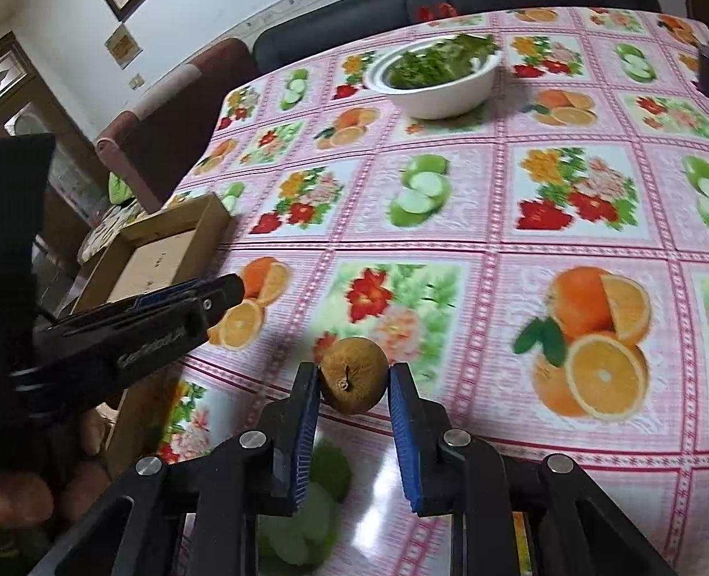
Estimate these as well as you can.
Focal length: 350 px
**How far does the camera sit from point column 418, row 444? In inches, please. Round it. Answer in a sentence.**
In camera coordinates, point column 418, row 444 has a depth of 3 in.

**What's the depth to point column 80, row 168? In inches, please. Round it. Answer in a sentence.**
The distance between the lens and point column 80, row 168 is 93 in.

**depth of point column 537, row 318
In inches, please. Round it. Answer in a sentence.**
The z-distance from the camera to point column 537, row 318 is 7 in.

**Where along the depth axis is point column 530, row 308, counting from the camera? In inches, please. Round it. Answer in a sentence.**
The z-distance from the camera to point column 530, row 308 is 7 in.

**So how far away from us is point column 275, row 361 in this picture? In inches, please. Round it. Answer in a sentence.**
From where the picture was taken, point column 275, row 361 is about 9 in away.

